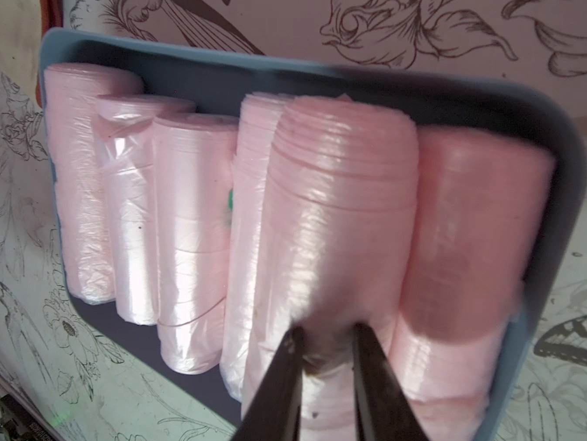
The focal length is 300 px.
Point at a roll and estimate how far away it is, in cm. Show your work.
Pixel: (74, 83)
Edge pixels: (93, 64), (93, 304)
Span in pixels = 304 - 64 = 240 px
Actual span ≈ 13.8 cm
Depth = focal length * actual span / span in pixels = 300 * 13.8 / 240 = 17.2 cm
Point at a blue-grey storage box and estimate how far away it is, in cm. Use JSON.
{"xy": [211, 77], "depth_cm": 17.4}
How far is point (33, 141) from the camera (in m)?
0.278
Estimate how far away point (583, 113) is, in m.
0.110
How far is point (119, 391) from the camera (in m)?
0.300
